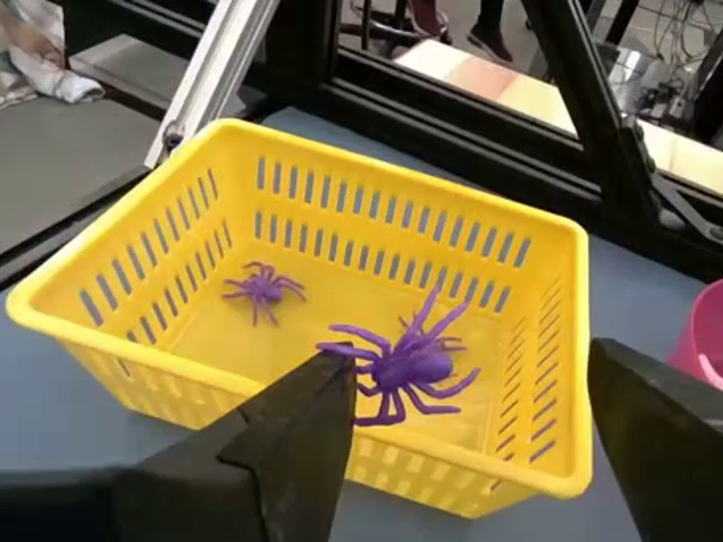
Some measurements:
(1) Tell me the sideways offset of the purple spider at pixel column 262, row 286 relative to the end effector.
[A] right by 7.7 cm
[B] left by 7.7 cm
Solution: [B]
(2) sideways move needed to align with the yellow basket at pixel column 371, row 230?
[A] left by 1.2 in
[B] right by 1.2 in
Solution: [A]
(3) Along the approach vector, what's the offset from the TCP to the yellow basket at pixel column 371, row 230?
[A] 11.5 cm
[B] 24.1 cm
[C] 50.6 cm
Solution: [A]
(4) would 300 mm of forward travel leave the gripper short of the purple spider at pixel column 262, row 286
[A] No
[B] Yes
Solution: [A]
